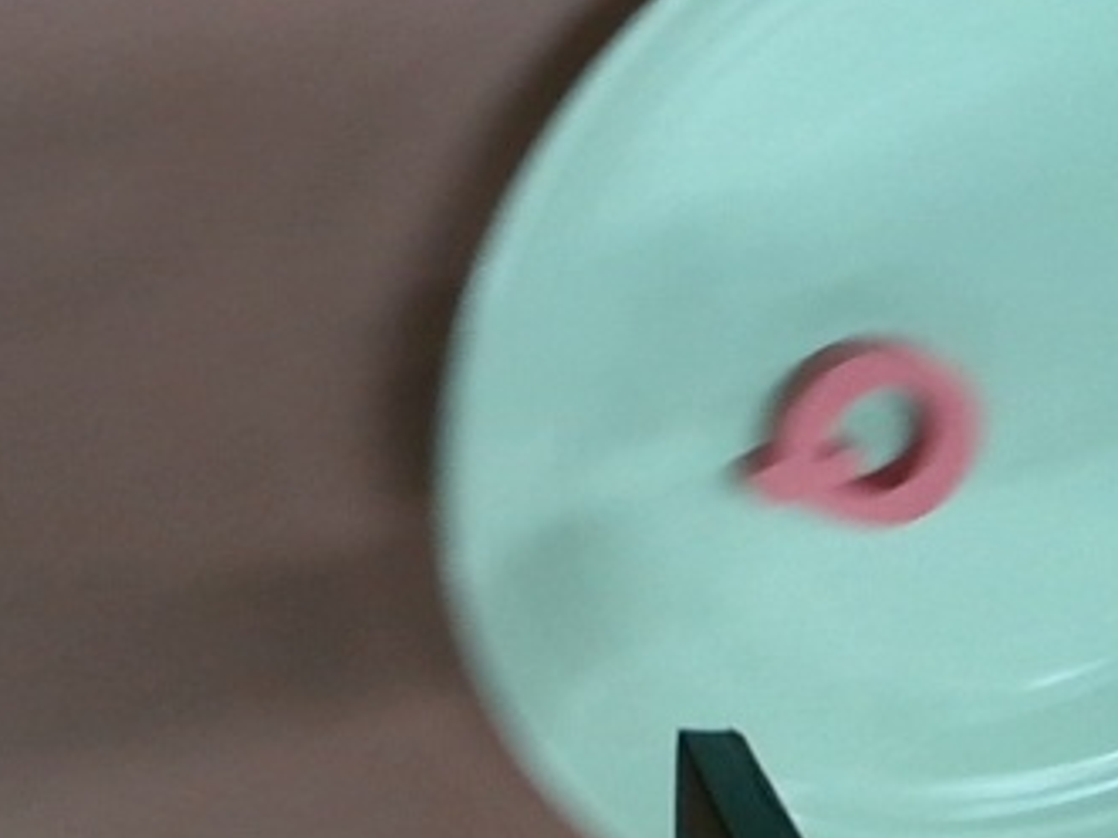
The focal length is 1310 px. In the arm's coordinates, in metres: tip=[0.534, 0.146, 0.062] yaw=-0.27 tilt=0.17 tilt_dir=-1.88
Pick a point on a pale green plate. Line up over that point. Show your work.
Pale green plate: at (1045, 143)
Going straight down, the gripper lands at: (311, 518)
Error right in the picture: about 0.119 m
Error up in the picture: about 0.064 m
Picture right, in the arm's axes = (cos(yaw), sin(yaw)) = (cos(-0.27), sin(-0.27)) = (0.964, -0.267)
Picture up, in the arm's axes = (-sin(yaw), cos(yaw)) = (0.267, 0.964)
Move = error right * picture right + error up * picture up = 0.119 * (0.964, -0.267) + 0.064 * (0.267, 0.964) = (0.132, 0.030) m
New position = tip + move = (0.534, 0.146) + (0.132, 0.030) = (0.666, 0.176) m
Distance to move = sqrt(0.132^2 + 0.030^2) = 0.135 m
Already lined up (within 0.02 m)? 0.135 >= 0.02, so no
